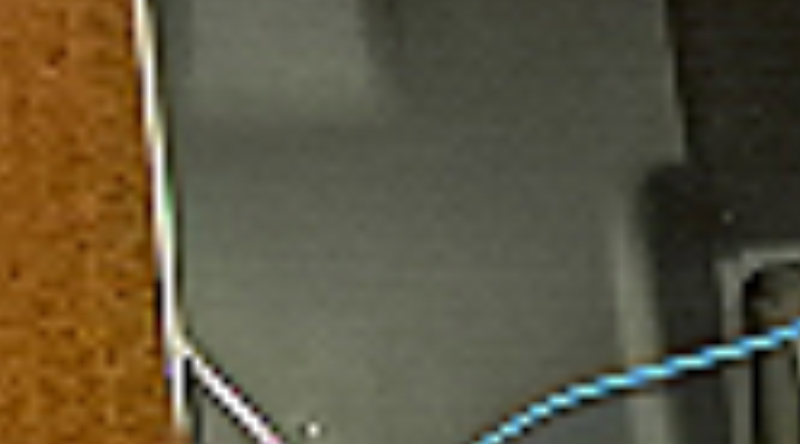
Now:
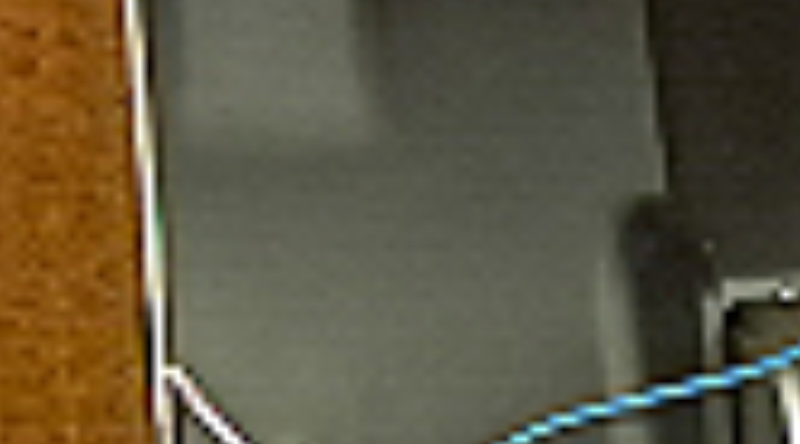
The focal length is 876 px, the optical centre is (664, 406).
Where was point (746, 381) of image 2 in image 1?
[762, 351]
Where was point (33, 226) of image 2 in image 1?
[68, 210]
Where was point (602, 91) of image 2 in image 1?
[618, 54]
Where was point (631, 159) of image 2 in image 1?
[650, 127]
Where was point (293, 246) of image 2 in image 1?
[306, 220]
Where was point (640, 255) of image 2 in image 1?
[658, 225]
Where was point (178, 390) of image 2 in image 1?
[193, 368]
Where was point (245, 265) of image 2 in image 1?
[258, 240]
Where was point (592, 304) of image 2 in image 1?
[610, 274]
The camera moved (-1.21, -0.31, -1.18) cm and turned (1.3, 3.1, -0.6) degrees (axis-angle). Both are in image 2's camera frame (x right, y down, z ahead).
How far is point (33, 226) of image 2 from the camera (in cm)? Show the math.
Match in image 1: (68, 210)
Lens distortion: small
With the camera's turn undone = (68, 210) rotated by (-1.3, -3.1, 0.6) degrees = (1, 217)
Disparity in x = 1 - 33 = -32 px
Pixels from centre = 1 - 664 = -663 px
Depth = (focal length × move right - pixels from centre × move ahead) / disparity = (876 × (-1.21) - (-663) × (-1.18)) / (-32) = (-1059.96 - 782.34) / (-32) = -1842.3 / (-32) = 57.6 cm
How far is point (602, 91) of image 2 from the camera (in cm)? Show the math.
Match in image 1: (618, 54)
Lens distortion: small
With the camera's turn undone = (618, 54) rotated by (-1.3, -3.1, 0.6) degrees = (574, 75)
Disparity in x = 574 - 602 = -28 px
Pixels from centre = 574 - 664 = -90 px
Depth = (focal length × move right - pixels from centre × move ahead) / disparity = (876 × (-1.21) - (-90) × (-1.18)) / (-28) = (-1059.96 - 106.2) / (-28) = -1166.16 / (-28) = 41.6 cm
